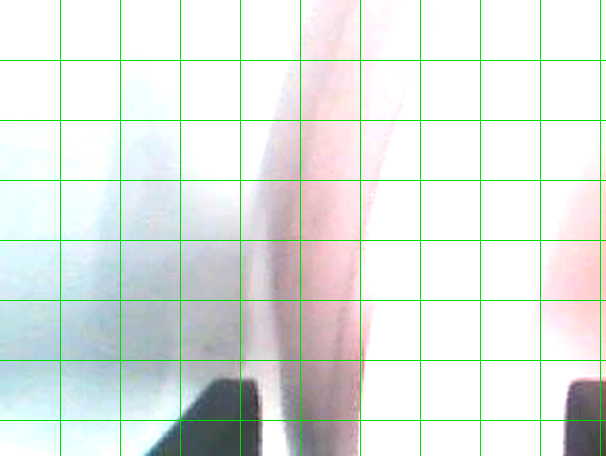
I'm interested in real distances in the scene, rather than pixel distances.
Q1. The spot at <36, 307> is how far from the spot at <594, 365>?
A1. 10.0 centimetres

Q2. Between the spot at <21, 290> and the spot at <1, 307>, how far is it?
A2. 0.3 centimetres

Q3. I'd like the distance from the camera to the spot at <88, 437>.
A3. 12.6 centimetres

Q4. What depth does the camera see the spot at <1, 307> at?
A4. 11.5 centimetres

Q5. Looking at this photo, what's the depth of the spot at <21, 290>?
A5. 11.6 centimetres

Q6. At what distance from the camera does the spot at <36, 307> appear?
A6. 11.7 centimetres

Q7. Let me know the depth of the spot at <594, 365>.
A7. 17.7 centimetres

